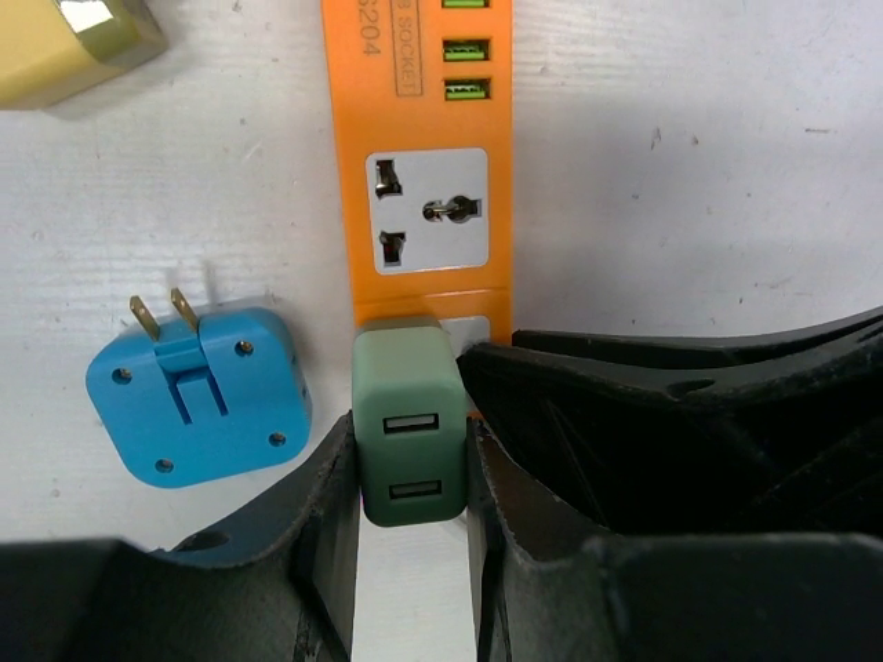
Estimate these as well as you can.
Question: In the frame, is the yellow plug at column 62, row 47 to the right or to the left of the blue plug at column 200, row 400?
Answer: left

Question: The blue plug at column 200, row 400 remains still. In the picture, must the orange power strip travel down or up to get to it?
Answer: down

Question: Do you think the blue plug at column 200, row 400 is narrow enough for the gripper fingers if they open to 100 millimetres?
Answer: yes

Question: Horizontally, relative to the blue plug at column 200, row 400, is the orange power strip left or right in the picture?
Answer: right

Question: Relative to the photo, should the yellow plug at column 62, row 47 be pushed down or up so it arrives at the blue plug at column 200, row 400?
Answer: down

